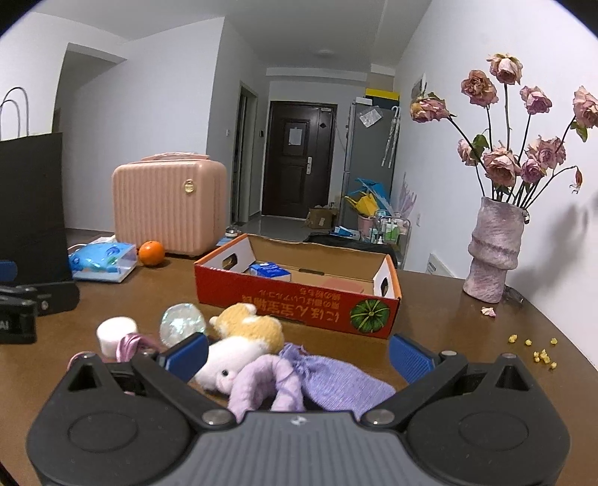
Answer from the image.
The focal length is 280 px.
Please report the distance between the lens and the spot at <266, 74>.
389.2 cm

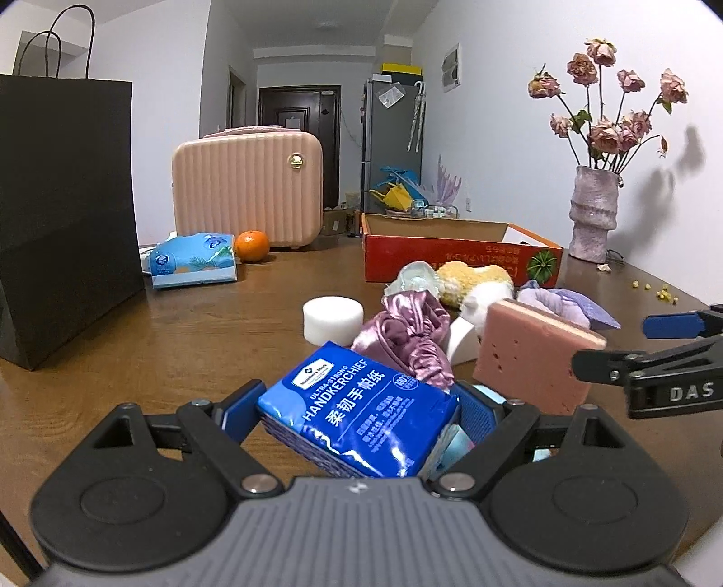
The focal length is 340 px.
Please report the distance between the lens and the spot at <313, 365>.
14.8 cm

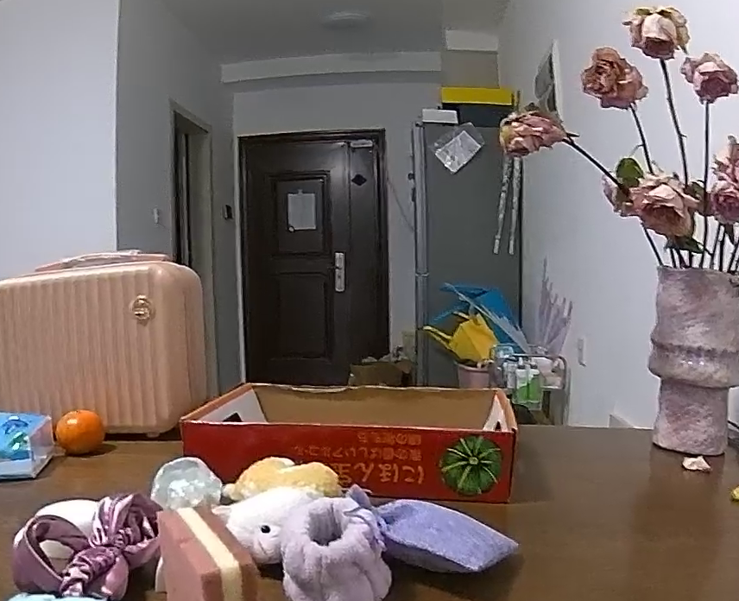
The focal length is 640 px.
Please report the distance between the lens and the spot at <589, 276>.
210.4 cm

